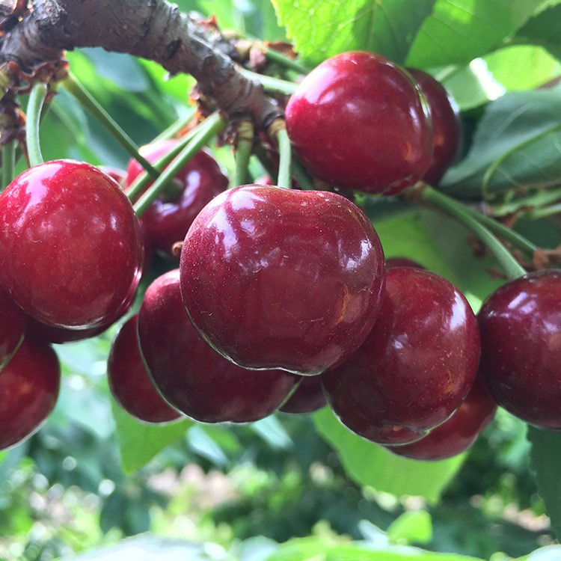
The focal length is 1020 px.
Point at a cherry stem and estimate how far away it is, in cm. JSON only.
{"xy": [470, 225], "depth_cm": 15.3}
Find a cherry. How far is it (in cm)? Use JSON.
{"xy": [283, 277], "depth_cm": 11.9}
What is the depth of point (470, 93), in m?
0.219
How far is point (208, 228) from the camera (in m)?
0.123
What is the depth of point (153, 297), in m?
0.139
